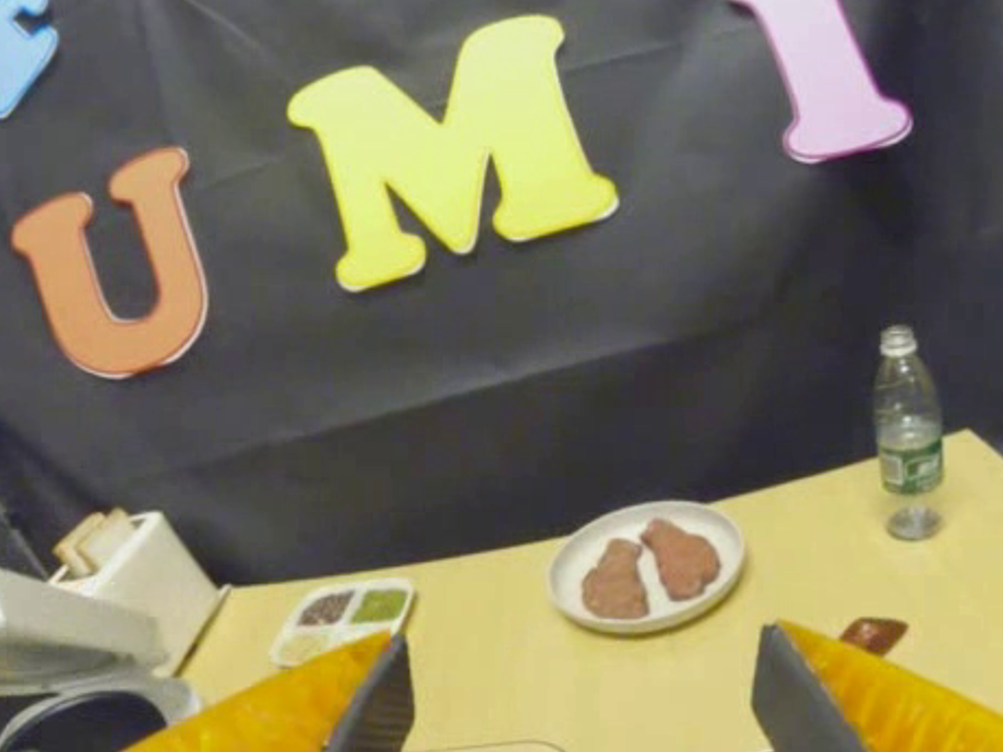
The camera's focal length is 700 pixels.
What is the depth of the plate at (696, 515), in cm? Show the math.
Real span: about 20.4 cm
Opposite edges: (550, 584), (744, 552)
Span in the image = sqrt((744 - 550)^2 + (584 - 552)^2) = 197 px
Distance from the camera = focal length * real span / span in the image = 700 * 20.4 / 197 = 72.5 cm
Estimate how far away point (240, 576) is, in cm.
92.3
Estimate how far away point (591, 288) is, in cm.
84.3
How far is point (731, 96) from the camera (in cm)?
77.8
